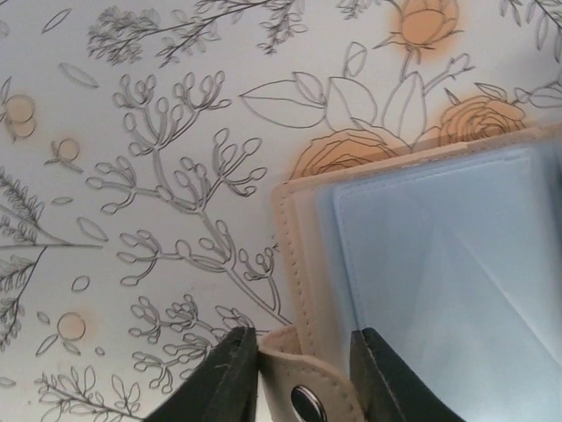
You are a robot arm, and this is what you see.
Prompt: farther from camera: the point at (522, 271) or the point at (33, 209)?
Response: point at (33, 209)

Prompt: Depth of the point at (264, 182) from the viewer (cm)?
Response: 11.7

Prompt: If you measured straight from the point at (287, 185) to the point at (284, 137) with a ruler, what would you get (cm)?
Response: 1.5

Prompt: How far away from the viewer does the point at (287, 185) sit (cm)?
Response: 11.3

Prompt: Tell me if the point at (284, 137) is beyond 23 cm from the camera. Return a boolean.
Response: false

Prompt: Estimate the camera's range to the point at (515, 124). Report lengths in cm.
Response: 10.9

Prompt: What's the distance from my viewpoint to the point at (338, 284) (cm)?
Response: 11.0

